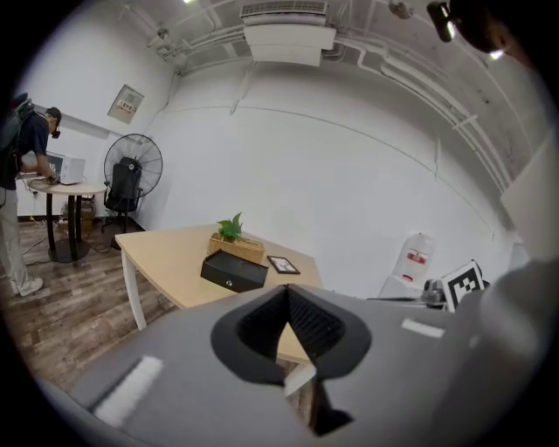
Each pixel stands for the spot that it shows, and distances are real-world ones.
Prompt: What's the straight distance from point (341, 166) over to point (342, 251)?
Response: 81.2 cm

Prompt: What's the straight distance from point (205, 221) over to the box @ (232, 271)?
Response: 114.0 cm

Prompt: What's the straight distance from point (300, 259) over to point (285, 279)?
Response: 41.4 cm

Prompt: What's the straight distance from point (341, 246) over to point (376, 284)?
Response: 59.8 cm

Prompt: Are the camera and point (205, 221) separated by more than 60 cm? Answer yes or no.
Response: Yes

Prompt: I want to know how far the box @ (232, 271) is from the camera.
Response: 44.8 cm

